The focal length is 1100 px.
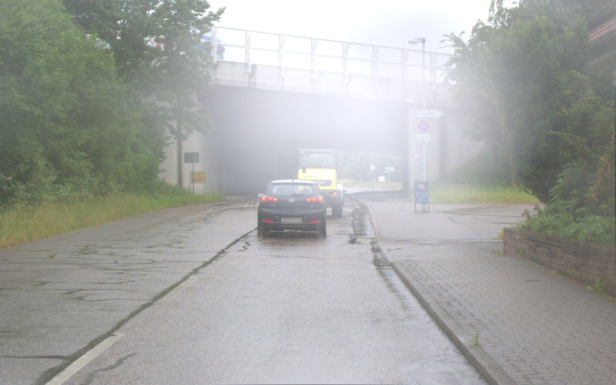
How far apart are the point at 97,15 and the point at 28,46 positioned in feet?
82.3

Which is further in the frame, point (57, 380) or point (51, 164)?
point (51, 164)

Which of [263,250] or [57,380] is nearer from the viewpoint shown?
[57,380]

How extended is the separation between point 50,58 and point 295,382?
77.4 ft

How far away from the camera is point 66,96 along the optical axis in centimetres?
3648

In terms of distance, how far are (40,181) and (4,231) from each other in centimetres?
1007

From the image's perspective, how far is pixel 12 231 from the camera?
22712 mm

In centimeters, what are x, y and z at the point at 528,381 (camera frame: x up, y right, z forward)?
(-139, 161, 796)

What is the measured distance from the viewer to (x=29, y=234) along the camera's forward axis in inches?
946

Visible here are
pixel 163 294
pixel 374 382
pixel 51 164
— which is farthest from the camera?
pixel 51 164

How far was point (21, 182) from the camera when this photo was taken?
33.6 meters

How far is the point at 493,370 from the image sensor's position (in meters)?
8.44

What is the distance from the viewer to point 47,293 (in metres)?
13.8

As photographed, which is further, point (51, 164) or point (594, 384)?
point (51, 164)

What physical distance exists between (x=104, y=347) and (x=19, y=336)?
3.18 ft

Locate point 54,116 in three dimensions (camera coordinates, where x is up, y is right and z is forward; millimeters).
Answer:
(2048, -7206, 31488)

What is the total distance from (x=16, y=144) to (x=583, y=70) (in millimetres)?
17393

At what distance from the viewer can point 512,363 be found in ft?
28.2

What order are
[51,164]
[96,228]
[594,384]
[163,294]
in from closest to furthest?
[594,384]
[163,294]
[96,228]
[51,164]

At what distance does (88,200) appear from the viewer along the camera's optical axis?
31724 millimetres

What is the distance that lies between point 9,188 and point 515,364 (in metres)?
25.2

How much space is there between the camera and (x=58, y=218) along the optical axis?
90.4 ft

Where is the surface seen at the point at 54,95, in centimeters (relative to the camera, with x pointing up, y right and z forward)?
(261, -706, 3089)
